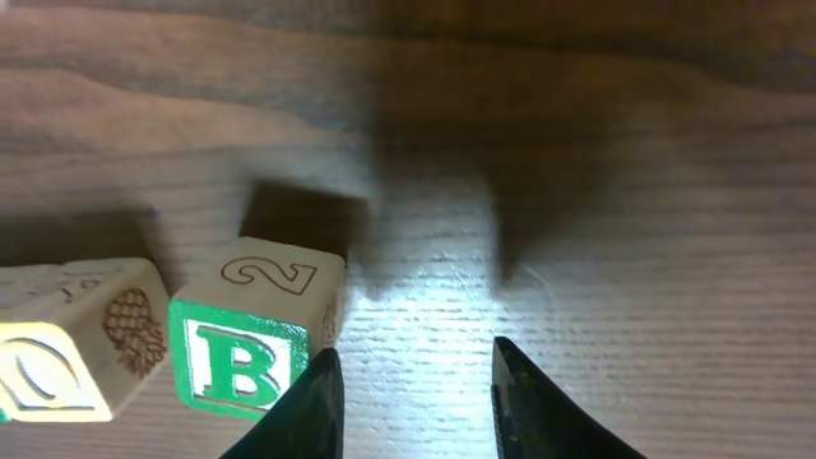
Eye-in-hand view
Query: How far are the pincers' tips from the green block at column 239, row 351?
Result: 1.4 in
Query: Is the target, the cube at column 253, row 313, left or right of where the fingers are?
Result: Left
